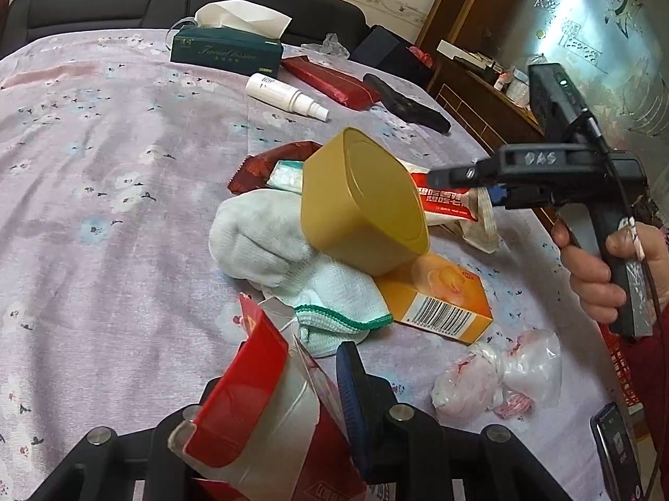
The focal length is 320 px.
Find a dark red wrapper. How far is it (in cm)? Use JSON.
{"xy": [269, 163], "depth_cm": 17.9}
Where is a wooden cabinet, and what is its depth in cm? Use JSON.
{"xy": [484, 92], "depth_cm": 84.1}
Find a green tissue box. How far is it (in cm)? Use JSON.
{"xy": [222, 50], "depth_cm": 33.0}
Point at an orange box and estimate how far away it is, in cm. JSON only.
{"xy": [442, 297], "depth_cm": 17.4}
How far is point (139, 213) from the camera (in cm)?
18.0
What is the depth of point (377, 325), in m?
0.158
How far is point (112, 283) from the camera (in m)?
0.146
